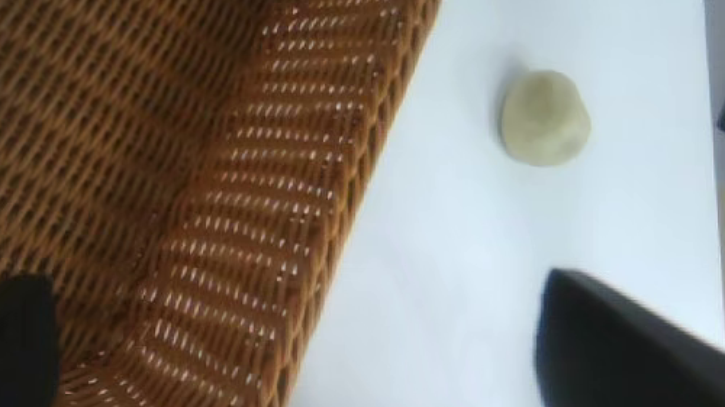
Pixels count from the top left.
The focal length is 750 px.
Q: Please report the distance between the lens and the pastry.
A: around 45.8 centimeters
Q: would the pastry be more than 2 centimeters across
A: yes
